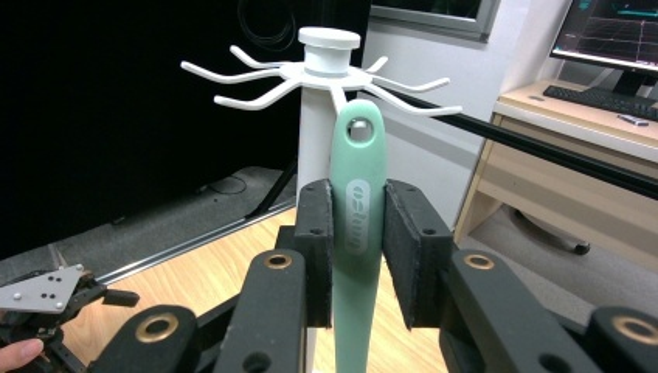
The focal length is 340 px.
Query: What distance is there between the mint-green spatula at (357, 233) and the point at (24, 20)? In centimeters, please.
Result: In the real scene, the mint-green spatula at (357, 233) and the point at (24, 20) are separated by 131 centimeters, point to point.
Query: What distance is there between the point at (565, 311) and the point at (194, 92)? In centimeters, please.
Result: In the real scene, the point at (565, 311) and the point at (194, 92) are separated by 179 centimeters, point to point.
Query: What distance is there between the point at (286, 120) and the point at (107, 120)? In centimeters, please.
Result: In the real scene, the point at (286, 120) and the point at (107, 120) are separated by 86 centimeters, point to point.
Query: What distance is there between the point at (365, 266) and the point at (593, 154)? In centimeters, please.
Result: In the real scene, the point at (365, 266) and the point at (593, 154) are separated by 136 centimeters, point to point.
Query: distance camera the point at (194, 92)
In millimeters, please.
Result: The camera is separated from the point at (194, 92) by 1418 millimeters.
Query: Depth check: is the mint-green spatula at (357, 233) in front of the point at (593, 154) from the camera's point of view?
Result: Yes
